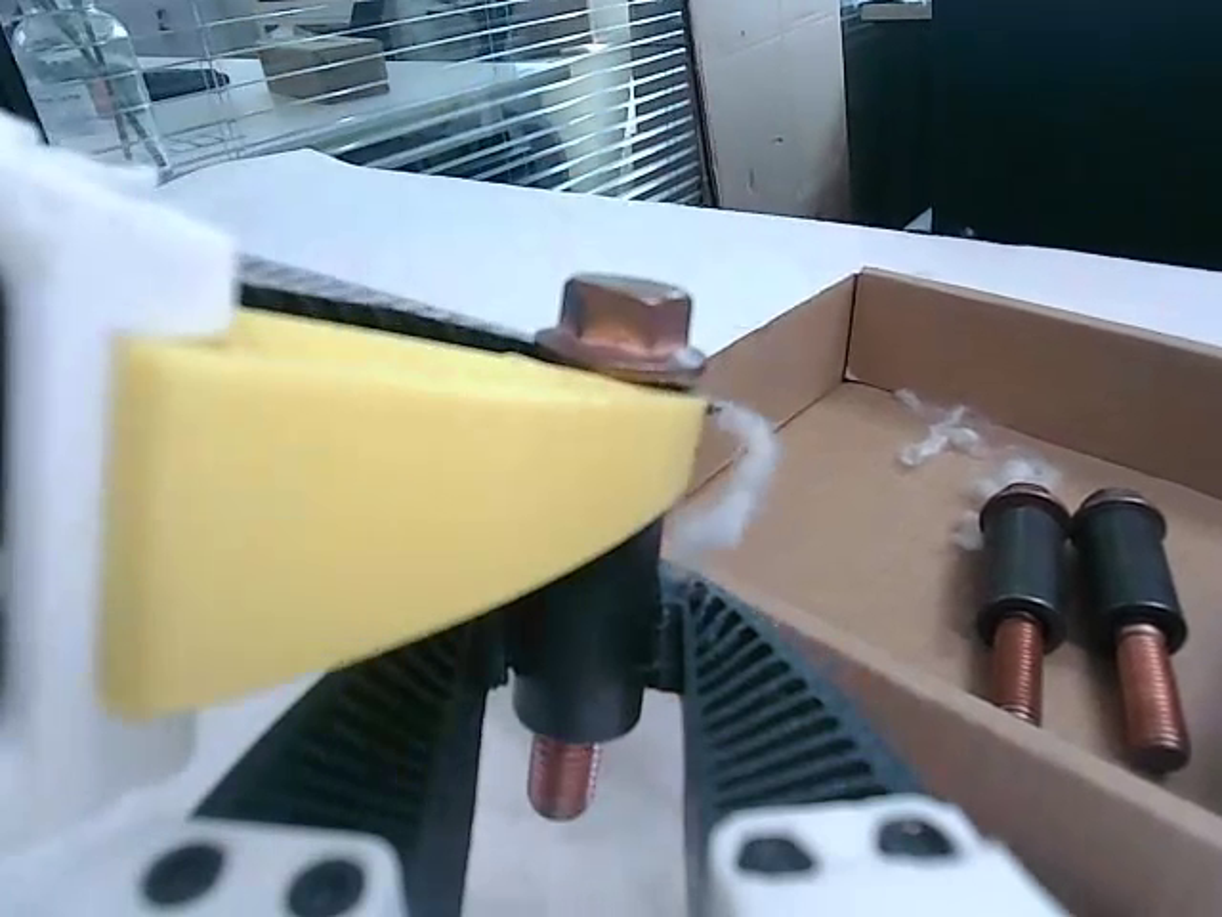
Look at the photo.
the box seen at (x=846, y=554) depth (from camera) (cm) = 23.1
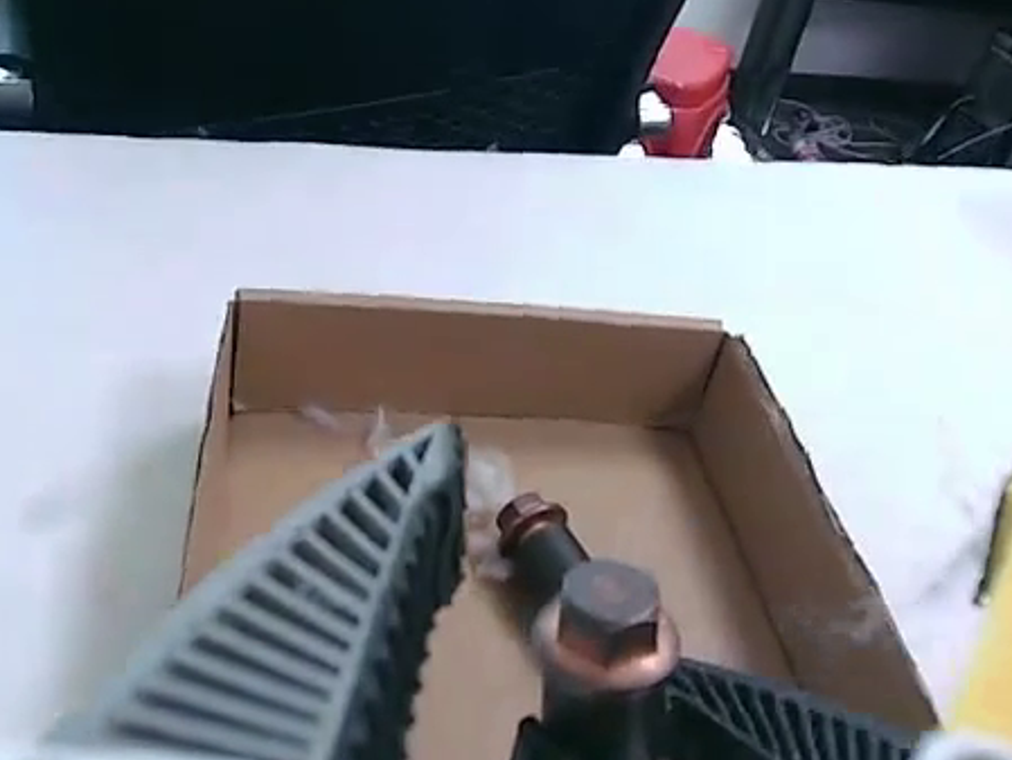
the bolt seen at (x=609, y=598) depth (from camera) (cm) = 13.9
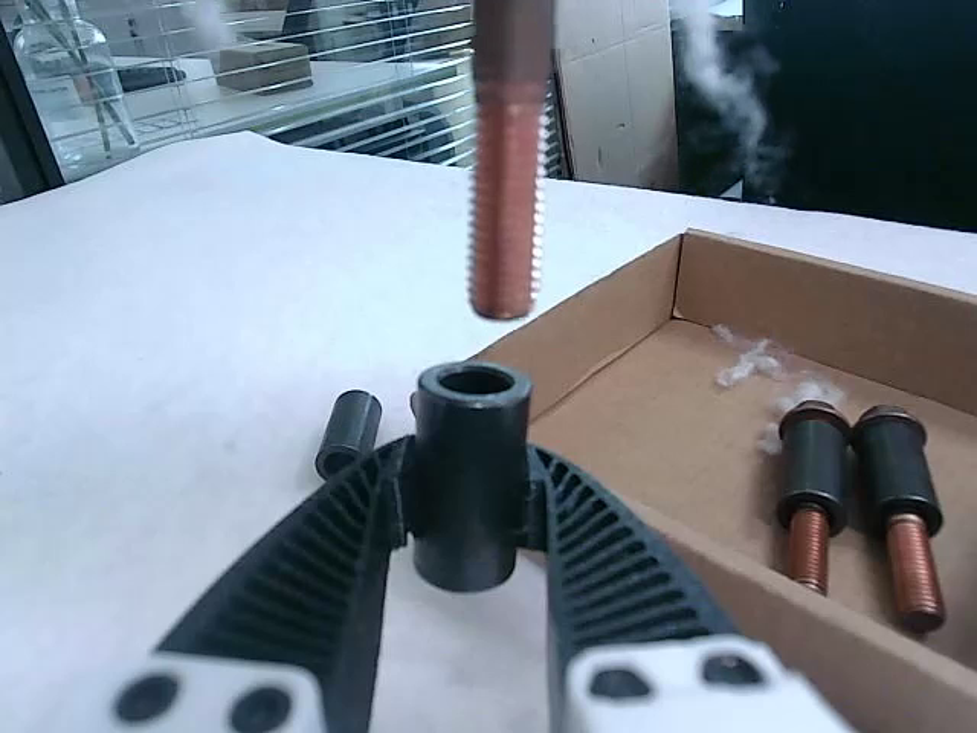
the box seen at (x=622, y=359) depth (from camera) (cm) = 28.7
